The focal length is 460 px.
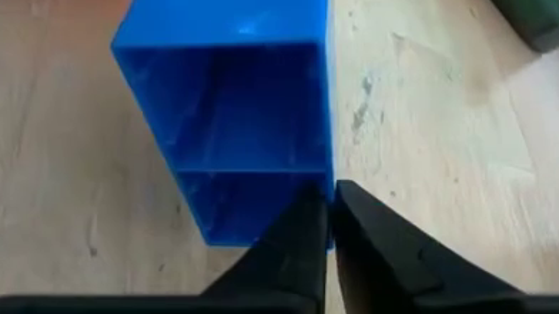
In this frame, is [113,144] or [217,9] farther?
[113,144]

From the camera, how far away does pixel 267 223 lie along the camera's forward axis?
4.59 inches

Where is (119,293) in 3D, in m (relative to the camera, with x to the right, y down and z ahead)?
(-0.035, 0.030, 0.104)

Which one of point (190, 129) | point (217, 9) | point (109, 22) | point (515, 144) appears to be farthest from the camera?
point (515, 144)

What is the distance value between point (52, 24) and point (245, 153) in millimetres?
65

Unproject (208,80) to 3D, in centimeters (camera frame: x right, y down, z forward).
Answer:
(-1.7, -1.9, 11.1)

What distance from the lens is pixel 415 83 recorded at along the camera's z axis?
0.21 meters

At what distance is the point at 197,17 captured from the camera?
3.07 inches

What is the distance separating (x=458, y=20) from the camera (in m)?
0.26

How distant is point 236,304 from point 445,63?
0.22m

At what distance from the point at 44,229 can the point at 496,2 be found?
1.020ft

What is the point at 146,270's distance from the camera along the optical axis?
0.354 feet

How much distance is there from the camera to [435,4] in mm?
255

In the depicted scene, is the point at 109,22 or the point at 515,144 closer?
the point at 109,22

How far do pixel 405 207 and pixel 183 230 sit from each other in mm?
87

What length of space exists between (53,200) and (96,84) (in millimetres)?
32

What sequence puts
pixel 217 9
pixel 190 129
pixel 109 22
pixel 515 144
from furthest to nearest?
pixel 515 144, pixel 109 22, pixel 190 129, pixel 217 9

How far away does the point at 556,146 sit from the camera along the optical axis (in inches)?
10.69

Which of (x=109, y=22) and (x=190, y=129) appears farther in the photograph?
(x=109, y=22)

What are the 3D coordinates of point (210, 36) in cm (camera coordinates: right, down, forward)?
(-1.1, -2.0, 7.5)

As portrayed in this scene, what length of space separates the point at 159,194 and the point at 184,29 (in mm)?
53

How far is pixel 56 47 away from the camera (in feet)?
0.38

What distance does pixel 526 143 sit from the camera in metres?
0.25
